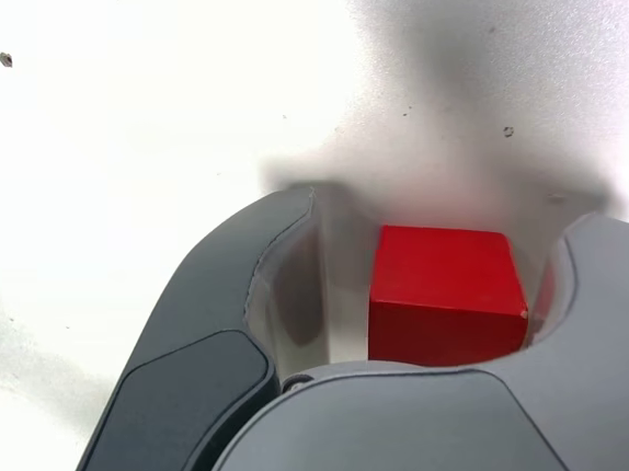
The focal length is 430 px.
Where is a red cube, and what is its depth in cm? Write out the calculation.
Location: (441, 296)
Edge pixels: (369, 293), (526, 302)
Span in the image = √((526 - 369)² + (302 - 293)²) = 157 px
True span ≈ 3.9 cm
Distance = focal length · true span / span in the image = 430 · 3.9 / 157 = 10.7 cm
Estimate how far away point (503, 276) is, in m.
0.114
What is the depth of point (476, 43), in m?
0.109
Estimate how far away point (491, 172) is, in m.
0.127
